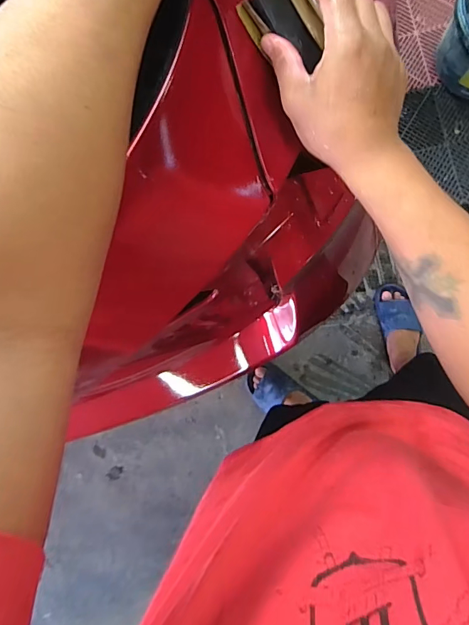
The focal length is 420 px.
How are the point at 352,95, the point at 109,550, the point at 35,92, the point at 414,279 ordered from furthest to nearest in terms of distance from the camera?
the point at 109,550 > the point at 414,279 > the point at 352,95 > the point at 35,92

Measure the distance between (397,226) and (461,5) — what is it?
3.493 ft

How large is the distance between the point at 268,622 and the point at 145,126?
1.018 feet

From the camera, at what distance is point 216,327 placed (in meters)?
0.66

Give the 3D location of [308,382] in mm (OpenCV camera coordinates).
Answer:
(249, 194, 1422)

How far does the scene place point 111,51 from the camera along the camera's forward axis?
18.4cm

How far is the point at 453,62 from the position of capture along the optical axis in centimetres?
104.6

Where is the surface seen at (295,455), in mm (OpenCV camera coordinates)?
(63, 125, 446)

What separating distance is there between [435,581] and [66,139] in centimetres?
28.3

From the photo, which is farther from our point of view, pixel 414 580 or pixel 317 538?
pixel 317 538

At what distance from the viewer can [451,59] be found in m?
1.05

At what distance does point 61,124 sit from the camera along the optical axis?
166 millimetres

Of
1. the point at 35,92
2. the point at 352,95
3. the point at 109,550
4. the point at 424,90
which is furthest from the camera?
the point at 109,550

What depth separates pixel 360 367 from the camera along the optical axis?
1386 millimetres

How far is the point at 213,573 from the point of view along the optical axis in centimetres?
31.1

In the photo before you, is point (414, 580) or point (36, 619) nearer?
point (414, 580)

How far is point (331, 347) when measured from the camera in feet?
4.63

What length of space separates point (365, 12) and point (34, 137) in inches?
9.83

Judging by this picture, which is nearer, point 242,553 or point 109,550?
point 242,553

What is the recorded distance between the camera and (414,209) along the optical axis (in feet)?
0.90

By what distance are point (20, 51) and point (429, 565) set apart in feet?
1.07

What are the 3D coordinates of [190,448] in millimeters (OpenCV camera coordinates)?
(-125, 403, 1563)

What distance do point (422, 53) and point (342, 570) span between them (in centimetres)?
146.2
